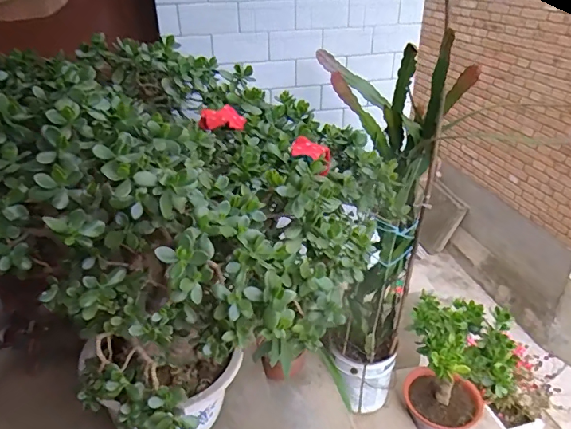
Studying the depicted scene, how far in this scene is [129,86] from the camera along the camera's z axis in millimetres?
1113

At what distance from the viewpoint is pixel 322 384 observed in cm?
173.8

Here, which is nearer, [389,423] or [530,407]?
[389,423]

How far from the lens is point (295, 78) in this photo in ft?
5.013

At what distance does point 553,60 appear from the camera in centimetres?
246.7

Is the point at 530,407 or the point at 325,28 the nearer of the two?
the point at 325,28

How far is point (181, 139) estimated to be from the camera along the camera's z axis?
83.1 centimetres

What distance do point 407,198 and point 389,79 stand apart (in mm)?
488

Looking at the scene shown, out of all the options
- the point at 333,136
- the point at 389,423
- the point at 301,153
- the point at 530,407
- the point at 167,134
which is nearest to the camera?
the point at 167,134

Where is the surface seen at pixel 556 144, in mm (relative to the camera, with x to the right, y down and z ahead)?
(1534, -395, 2537)

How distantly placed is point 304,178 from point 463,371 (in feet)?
3.583

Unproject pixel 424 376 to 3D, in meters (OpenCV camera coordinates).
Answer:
(0.564, 0.659, 1.821)

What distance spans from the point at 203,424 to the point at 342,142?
91.0 centimetres

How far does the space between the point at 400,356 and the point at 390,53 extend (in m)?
1.344

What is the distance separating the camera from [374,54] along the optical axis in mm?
1568

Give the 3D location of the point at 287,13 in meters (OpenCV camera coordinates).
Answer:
(0.008, -0.640, 1.423)

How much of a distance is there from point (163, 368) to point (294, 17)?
1.140 m

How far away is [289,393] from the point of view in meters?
1.721

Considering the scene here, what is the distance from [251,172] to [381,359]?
109.5 centimetres

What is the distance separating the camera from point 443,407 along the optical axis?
1.761m

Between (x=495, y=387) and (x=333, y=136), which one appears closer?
(x=333, y=136)

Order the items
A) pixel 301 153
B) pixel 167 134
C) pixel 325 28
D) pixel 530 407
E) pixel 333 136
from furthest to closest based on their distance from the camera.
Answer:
pixel 530 407 > pixel 325 28 > pixel 333 136 > pixel 301 153 > pixel 167 134

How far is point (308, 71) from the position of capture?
152.7cm
